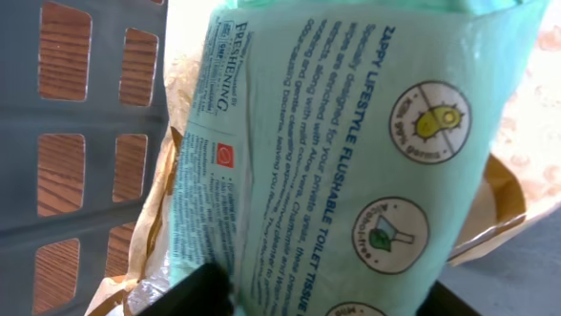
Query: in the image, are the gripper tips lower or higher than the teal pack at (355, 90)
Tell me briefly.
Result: In the image, the gripper tips appear lower than the teal pack at (355, 90).
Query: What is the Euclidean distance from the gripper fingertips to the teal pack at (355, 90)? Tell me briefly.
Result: The distance separating the teal pack at (355, 90) from the fingertips is 62 mm.
